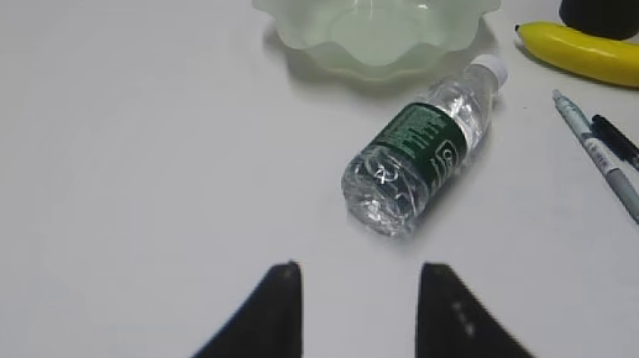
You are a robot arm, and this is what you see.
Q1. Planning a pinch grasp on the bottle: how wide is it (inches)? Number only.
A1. 2.5

